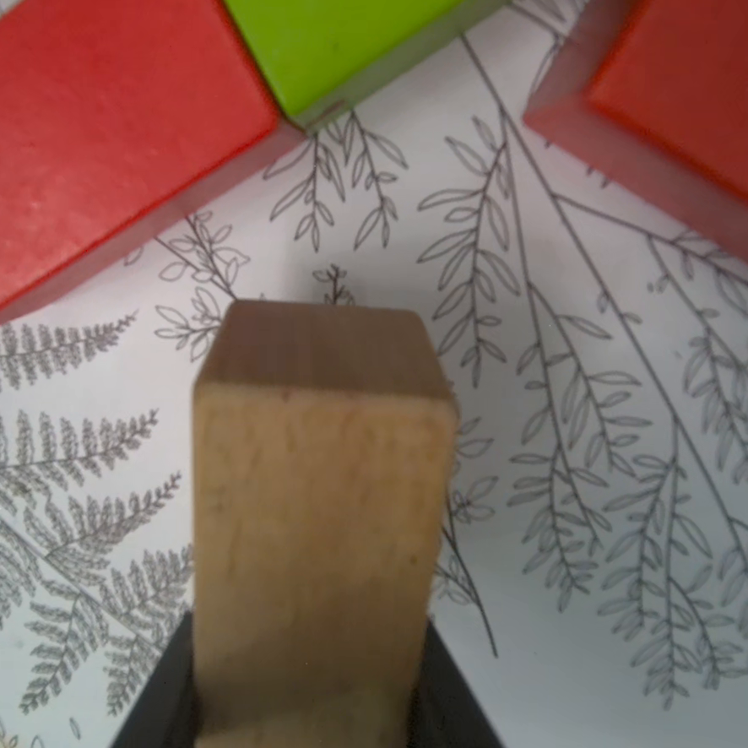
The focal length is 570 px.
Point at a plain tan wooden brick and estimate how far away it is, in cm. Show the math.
Pixel: (327, 418)
Edge pixels: (194, 538), (436, 554)
Apparent size = sqrt((436 - 194)^2 + (554 - 538)^2) = 243 px
Actual size: about 2.9 cm
Distance from the camera = focal length * actual size / apparent size = 570 * 2.9 / 243 = 6.8 cm
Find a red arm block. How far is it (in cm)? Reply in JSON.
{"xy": [102, 111], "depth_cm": 7.2}
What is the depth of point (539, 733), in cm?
11.4
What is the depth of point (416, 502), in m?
0.067
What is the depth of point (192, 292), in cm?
10.6
